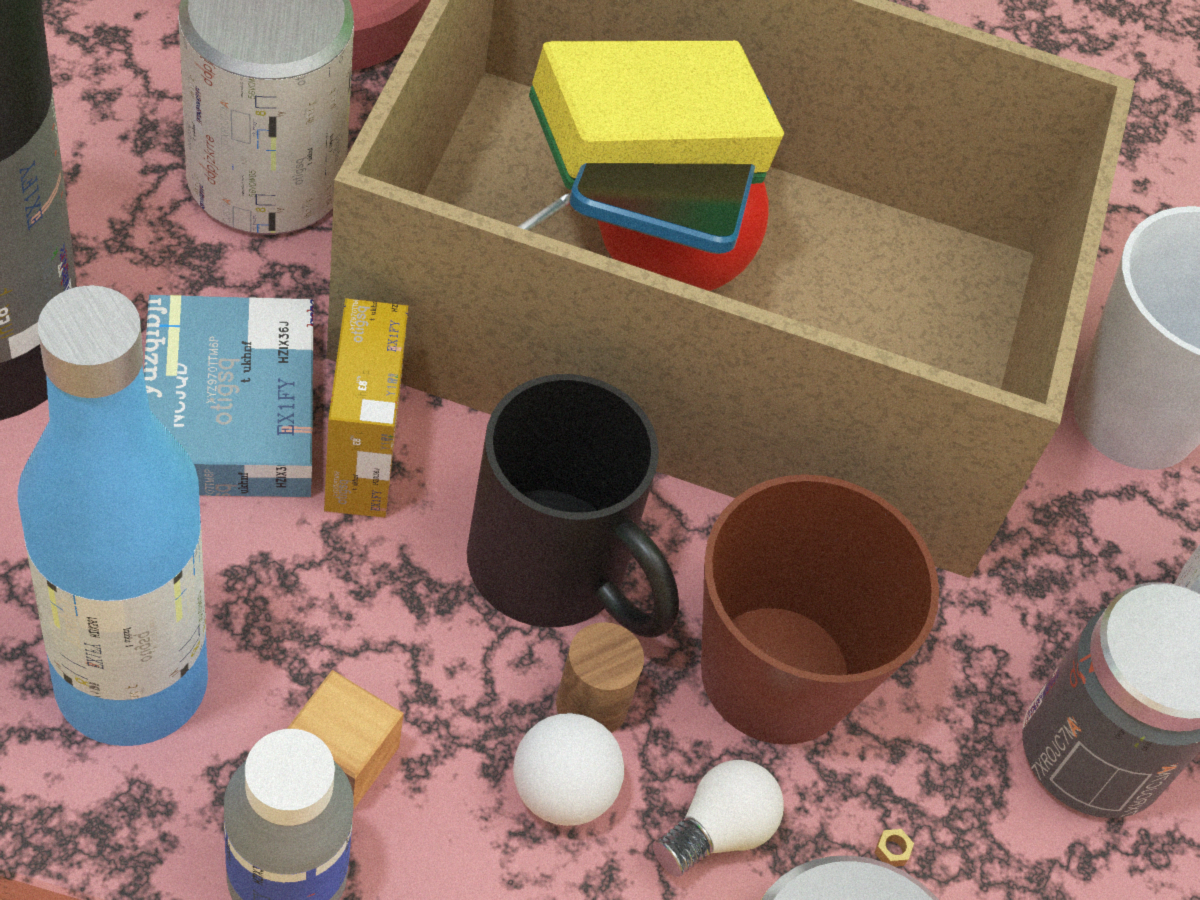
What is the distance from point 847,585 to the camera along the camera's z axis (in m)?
0.821

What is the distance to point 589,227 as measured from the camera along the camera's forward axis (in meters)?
0.950

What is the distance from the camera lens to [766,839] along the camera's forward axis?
771 mm

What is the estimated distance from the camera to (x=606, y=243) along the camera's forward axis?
908mm

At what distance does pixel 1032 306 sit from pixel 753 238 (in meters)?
0.135

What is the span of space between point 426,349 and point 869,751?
25.3 centimetres

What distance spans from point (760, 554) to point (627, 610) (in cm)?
5.9

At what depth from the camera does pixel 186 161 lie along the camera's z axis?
3.007 feet

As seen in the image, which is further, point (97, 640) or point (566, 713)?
point (566, 713)

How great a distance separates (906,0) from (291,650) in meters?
0.508

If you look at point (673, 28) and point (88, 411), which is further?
point (673, 28)

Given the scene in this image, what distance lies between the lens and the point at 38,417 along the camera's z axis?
0.852 meters

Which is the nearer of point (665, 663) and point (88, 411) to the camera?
point (88, 411)

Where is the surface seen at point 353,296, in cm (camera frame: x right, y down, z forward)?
(-10.5, -6.5, 84.8)

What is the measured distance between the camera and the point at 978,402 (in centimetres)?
77.9

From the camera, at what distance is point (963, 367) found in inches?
36.77

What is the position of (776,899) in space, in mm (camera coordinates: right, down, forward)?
(65, 166, 740)
